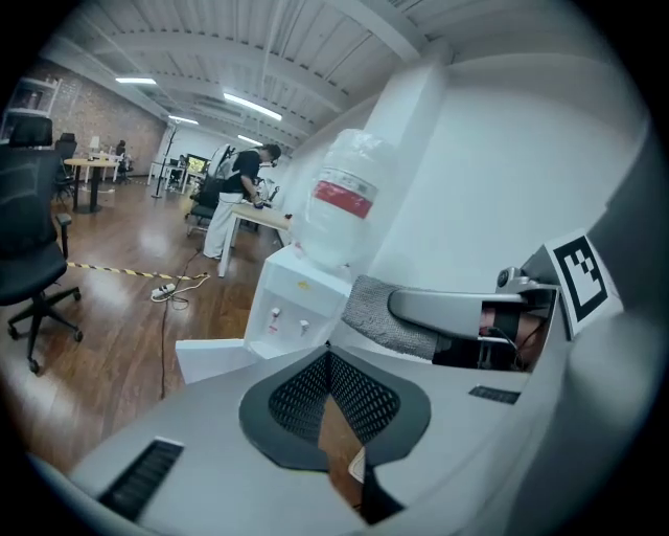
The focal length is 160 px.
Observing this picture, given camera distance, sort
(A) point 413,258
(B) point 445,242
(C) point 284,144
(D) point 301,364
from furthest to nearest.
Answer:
1. (C) point 284,144
2. (A) point 413,258
3. (B) point 445,242
4. (D) point 301,364

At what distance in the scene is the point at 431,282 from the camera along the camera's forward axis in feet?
2.297

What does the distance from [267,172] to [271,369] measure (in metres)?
5.187

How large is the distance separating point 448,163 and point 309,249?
922 millimetres

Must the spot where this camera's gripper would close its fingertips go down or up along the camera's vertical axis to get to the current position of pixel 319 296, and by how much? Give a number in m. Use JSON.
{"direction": "down", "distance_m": 0.041}

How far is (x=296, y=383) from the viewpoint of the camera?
69 mm

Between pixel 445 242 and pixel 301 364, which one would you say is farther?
pixel 445 242

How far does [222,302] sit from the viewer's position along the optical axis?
1.169 m

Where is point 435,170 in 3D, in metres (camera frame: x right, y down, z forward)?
(0.607, -0.560, 0.753)

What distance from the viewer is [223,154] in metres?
1.173

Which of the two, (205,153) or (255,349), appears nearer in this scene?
(255,349)

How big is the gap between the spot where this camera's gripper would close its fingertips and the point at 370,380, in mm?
46

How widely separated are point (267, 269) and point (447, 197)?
35.80 inches

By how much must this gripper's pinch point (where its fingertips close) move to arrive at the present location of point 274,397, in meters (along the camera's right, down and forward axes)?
(-0.033, 0.004, -0.056)

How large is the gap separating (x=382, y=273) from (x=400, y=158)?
2.303ft

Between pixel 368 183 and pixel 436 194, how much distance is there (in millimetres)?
615

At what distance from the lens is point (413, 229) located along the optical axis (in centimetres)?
83.3

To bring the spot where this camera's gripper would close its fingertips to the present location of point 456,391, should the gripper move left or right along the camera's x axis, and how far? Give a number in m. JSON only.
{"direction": "right", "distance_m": 0.044}

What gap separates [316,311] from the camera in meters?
0.473

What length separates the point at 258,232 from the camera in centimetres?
332.5

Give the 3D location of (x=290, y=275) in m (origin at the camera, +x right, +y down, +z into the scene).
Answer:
(-0.122, 0.032, 0.443)

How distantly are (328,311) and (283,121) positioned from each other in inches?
162.30

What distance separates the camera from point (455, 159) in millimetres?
651

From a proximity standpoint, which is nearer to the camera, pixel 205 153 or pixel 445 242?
pixel 445 242

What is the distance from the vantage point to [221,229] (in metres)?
1.501

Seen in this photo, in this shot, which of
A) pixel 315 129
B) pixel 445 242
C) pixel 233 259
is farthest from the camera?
pixel 315 129

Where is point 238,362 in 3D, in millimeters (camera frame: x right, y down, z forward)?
(-444, 465, 614)
